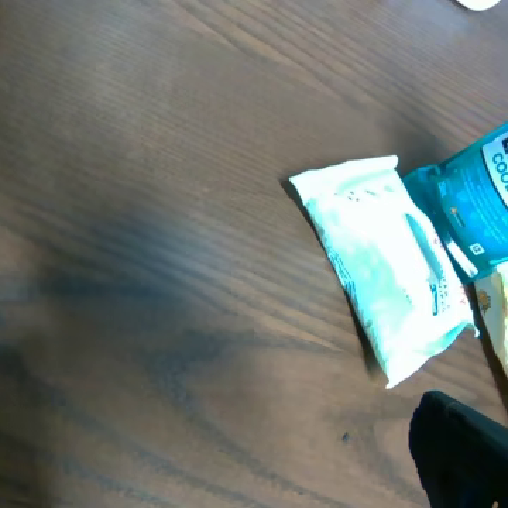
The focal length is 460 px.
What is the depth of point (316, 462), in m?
0.219
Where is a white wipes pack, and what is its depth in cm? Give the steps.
Pixel: (381, 244)
Opposite edges: (343, 164), (433, 354)
Span in the image = √((433 - 343)² + (354 - 164)²) = 210 px
Real span ≈ 11.4 cm
Depth = focal length × real span / span in the image = 460 × 11.4 / 210 = 25.0 cm
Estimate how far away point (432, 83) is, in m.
0.367
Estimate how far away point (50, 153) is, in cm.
21.8
